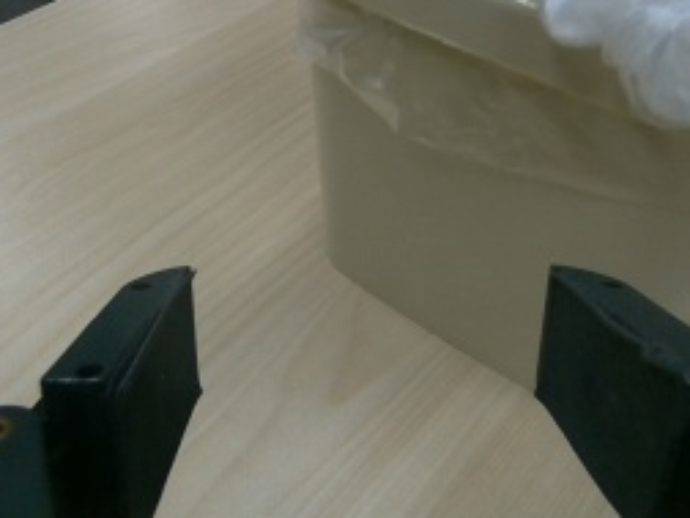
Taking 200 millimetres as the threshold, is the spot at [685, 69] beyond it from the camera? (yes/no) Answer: no
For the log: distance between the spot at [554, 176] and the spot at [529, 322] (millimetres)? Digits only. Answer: 68
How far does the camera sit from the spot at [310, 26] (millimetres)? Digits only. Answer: 181
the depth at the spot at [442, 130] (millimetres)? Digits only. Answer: 166
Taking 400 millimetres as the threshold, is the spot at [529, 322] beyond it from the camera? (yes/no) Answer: no
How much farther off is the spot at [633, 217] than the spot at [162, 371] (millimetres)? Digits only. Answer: 72
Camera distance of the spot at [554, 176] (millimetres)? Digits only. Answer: 158
